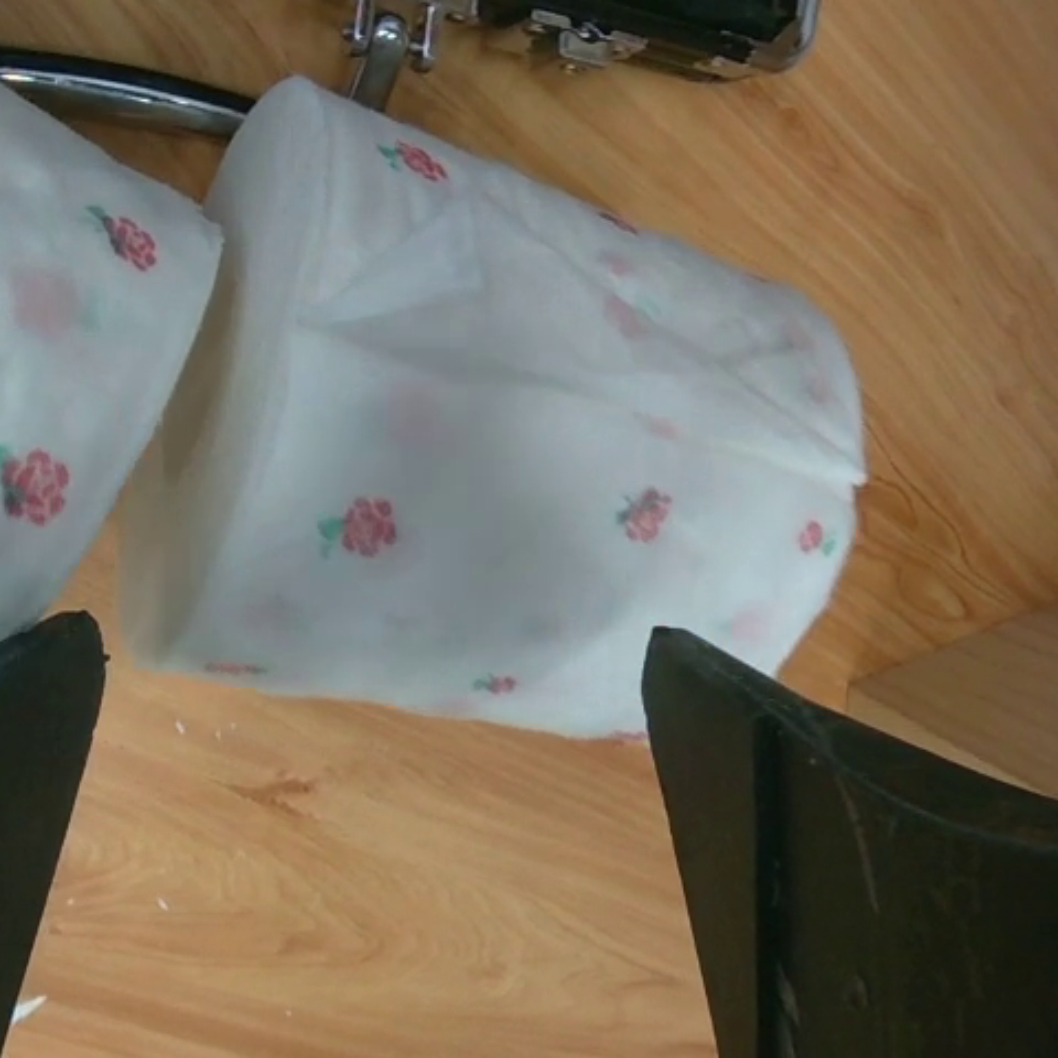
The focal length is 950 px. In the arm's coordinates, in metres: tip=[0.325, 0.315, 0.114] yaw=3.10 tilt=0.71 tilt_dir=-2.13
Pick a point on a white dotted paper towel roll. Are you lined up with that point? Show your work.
White dotted paper towel roll: pixel (501, 461)
Going straight down, the gripper lands at: (366, 636)
Offset right in the picture ≈ 0.020 m
Offset up in the picture ≈ 0.028 m
Picture right, in the arm's axes = (cos(yaw), sin(yaw)) = (cos(3.10), sin(3.10)) = (-0.999, 0.042)
Picture up, in the arm's axes = (-sin(yaw), cos(yaw)) = (-0.042, -0.999)
Move = offset right × picture right + offset up × picture up = 0.020 × (-0.999, 0.042) + 0.028 × (-0.042, -0.999) = (-0.021, -0.027) m
Target = tip + move = (0.325, 0.315) + (-0.021, -0.027) = (0.304, 0.288) m
Distance to move = √((-0.021)² + (-0.027)²) = 0.034 m
Lined up (within 0.02 m)? 0.034 ≥ 0.02, so no
